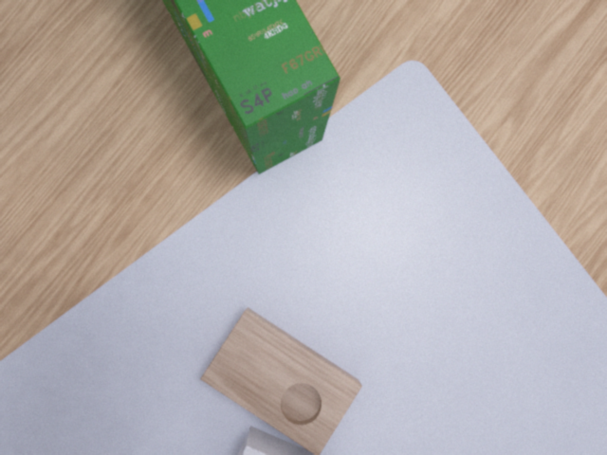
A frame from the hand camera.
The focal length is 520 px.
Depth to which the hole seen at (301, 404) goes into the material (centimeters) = 0.9
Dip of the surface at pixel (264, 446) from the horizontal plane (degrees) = 90
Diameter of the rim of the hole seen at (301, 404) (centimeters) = 2.5
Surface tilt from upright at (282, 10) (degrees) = 90
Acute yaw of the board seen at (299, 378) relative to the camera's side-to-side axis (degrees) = 33
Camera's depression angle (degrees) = 85
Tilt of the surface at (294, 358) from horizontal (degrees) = 0
